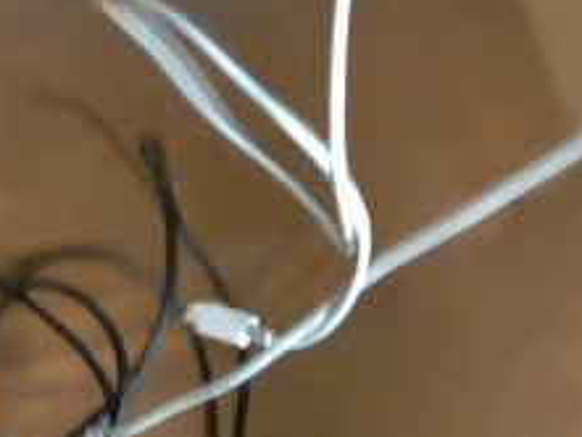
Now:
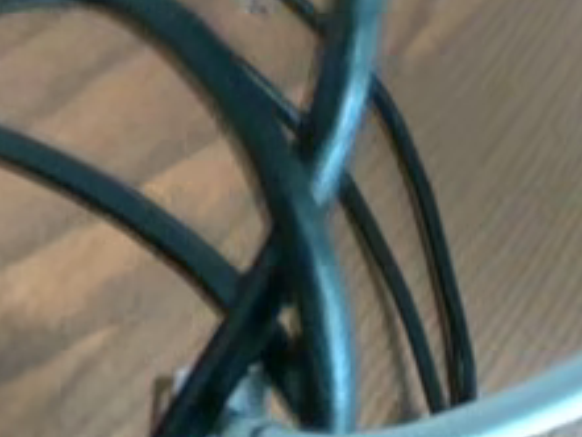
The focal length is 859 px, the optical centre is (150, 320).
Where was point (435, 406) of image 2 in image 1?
out of view
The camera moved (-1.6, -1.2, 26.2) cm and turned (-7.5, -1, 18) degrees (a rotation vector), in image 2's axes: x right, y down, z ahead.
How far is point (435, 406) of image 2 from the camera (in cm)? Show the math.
In image 1: out of view, so can't triangulate
Depth: about 22.1 cm
